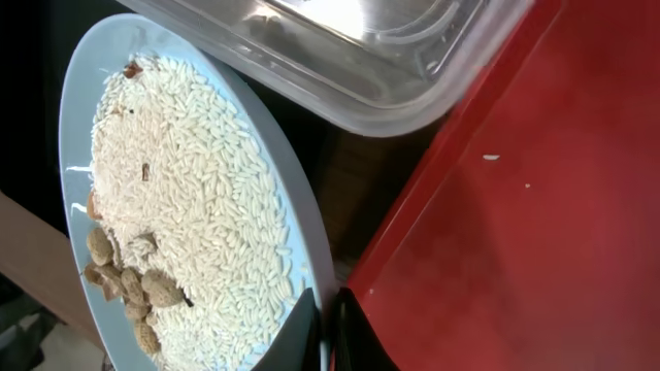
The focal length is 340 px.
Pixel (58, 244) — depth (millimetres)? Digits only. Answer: 332
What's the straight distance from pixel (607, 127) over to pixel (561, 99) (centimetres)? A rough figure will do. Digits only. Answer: 2
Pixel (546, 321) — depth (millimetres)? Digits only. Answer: 175
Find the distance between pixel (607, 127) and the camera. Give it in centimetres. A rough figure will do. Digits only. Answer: 14
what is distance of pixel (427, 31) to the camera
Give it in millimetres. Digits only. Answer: 155
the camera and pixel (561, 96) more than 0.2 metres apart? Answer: No.
